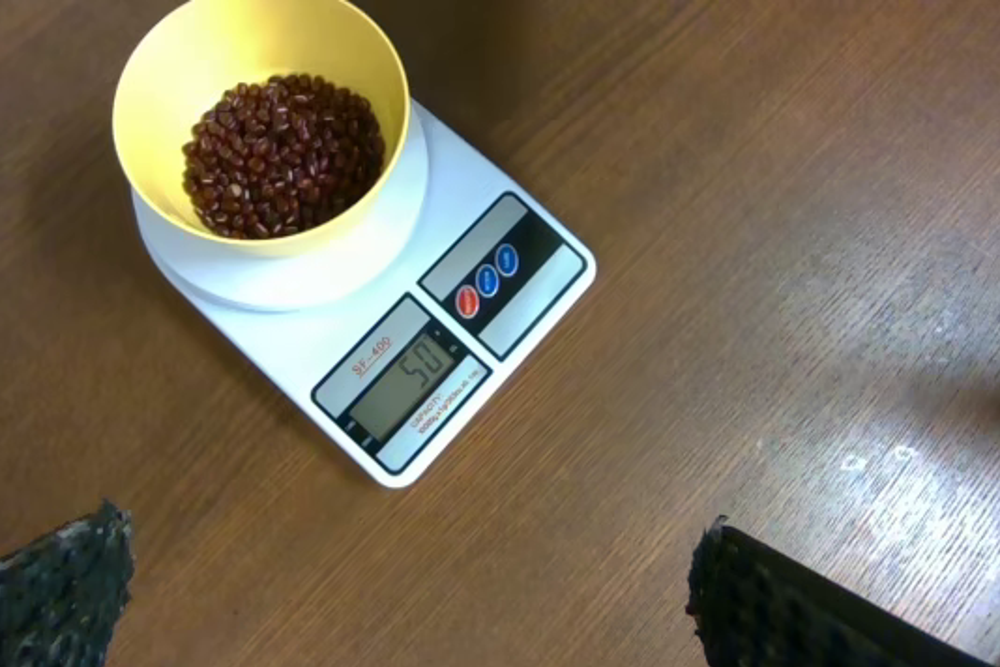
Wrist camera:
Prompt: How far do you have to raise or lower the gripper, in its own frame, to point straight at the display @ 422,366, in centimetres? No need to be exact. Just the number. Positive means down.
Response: 7

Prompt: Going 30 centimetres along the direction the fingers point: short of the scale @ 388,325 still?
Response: No.

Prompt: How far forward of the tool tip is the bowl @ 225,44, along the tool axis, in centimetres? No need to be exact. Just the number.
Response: 23

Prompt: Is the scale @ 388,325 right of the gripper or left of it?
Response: left

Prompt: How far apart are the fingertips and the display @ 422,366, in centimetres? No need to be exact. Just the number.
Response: 19

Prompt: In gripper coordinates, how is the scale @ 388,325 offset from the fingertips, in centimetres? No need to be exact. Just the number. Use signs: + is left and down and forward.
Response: 1, 5, 19

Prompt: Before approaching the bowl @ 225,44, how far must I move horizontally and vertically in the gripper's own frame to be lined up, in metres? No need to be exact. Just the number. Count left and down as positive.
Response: 0.09, -0.07

